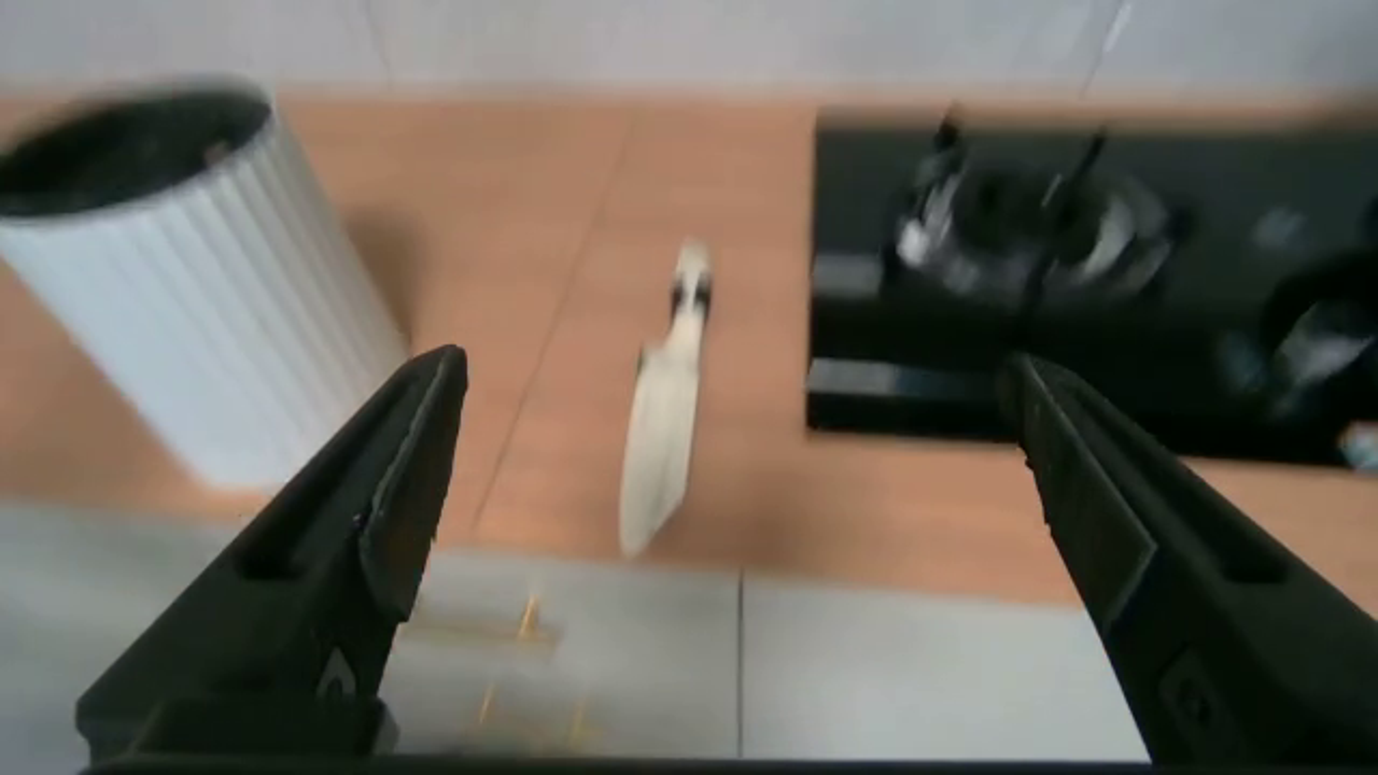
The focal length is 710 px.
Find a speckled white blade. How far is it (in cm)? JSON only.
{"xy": [662, 420], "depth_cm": 44.5}
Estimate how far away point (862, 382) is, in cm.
47.3
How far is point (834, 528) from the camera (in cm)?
40.5
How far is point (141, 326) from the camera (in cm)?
31.6
